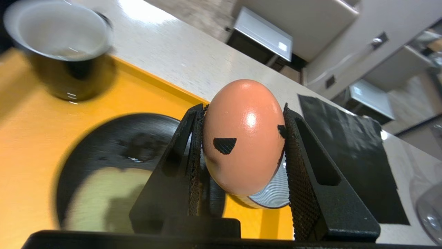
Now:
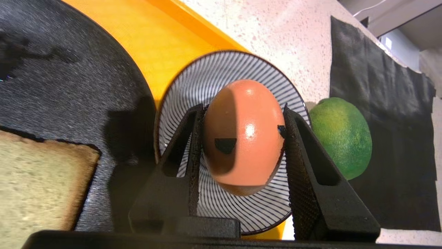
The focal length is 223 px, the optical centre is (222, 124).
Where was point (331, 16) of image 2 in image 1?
[298, 94]
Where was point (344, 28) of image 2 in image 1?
[308, 100]
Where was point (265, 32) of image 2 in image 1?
hidden
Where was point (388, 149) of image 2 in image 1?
[355, 170]
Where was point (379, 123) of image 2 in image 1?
[345, 154]
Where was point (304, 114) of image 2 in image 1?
hidden
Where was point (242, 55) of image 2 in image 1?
hidden
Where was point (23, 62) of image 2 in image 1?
[165, 146]
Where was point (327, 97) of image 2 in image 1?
hidden
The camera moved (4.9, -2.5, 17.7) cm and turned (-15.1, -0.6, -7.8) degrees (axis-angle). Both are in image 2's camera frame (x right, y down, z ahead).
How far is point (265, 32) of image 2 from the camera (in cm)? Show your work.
In image 1: hidden, so can't triangulate
Depth: about 25.3 cm
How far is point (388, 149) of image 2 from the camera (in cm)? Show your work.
In image 1: (355, 170)
Lens distortion: small
Without the rotation = (355, 170) rotated by (15.1, 0.6, 7.8) degrees = (351, 128)
Parallax in x = 351 - 388 = -37 px
Pixels from centre = 351 - 222 = 129 px
Depth = (focal length * move right - pixels from centre * move ahead) / parallax = (223 * 4.9 - 129 * 17.7) / (-37) = (1092.7 - 2283.3) / (-37) = -1190.6 / (-37) = 32.2 cm
